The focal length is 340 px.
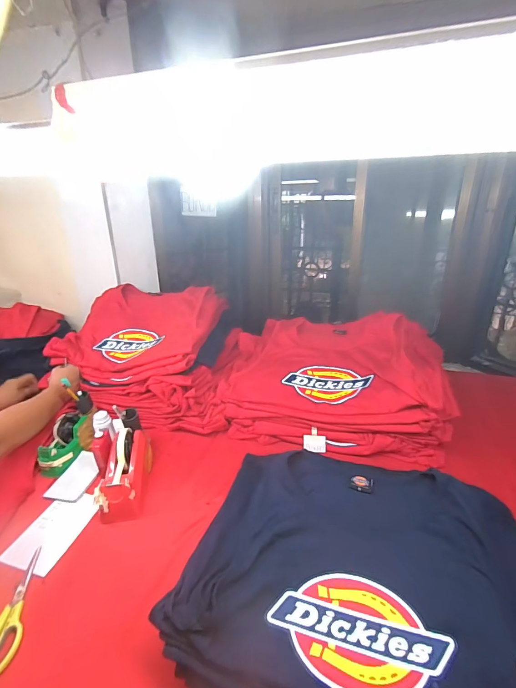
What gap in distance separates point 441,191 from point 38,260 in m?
1.57

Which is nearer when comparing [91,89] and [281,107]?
[91,89]

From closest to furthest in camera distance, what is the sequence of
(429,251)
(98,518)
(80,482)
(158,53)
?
(98,518) < (80,482) < (158,53) < (429,251)

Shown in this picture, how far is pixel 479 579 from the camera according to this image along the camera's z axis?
1.565 feet

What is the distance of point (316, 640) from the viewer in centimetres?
45.2

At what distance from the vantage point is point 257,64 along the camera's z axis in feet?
3.67

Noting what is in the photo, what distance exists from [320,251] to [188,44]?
0.89m

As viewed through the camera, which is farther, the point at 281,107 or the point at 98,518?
the point at 281,107

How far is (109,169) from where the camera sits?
119.3cm

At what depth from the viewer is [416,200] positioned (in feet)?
4.41

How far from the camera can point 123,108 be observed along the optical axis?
1141mm

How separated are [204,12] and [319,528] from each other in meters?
1.43

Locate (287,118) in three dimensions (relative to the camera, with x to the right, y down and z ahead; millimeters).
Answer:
(111, -839, 1259)

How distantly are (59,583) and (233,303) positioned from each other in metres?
1.18

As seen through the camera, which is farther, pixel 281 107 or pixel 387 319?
pixel 281 107

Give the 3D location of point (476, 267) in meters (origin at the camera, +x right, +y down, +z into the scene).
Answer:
(0.845, -0.297, 1.310)

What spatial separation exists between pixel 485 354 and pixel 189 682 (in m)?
1.45

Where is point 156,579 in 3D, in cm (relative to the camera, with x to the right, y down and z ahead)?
(-17.7, 41.0, 59.0)

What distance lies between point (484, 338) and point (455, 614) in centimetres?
119.9

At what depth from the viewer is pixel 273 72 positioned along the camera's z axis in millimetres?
1139

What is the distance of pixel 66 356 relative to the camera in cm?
99.1

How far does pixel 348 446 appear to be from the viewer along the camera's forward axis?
0.82 meters

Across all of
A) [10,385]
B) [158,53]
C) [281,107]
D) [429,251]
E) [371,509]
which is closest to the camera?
[371,509]
